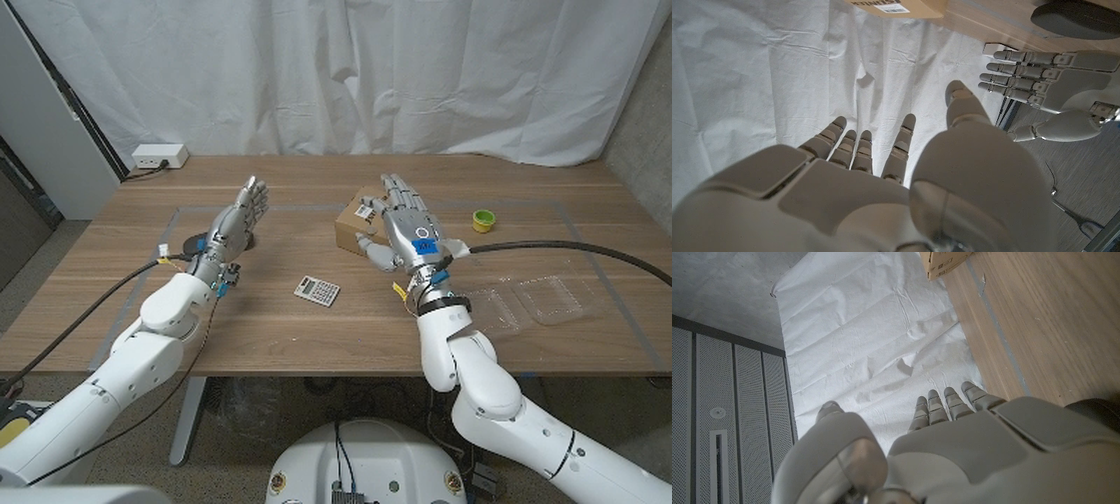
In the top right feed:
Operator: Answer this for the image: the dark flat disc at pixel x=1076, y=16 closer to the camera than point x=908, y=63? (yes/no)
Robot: yes
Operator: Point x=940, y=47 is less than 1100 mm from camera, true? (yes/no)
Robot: yes
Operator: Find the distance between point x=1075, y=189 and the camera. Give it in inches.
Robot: 55.5 in
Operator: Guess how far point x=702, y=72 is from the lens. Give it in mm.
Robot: 471 mm
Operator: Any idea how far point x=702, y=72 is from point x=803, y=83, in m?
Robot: 0.274 m
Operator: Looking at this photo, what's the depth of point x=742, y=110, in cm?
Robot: 53.6 cm
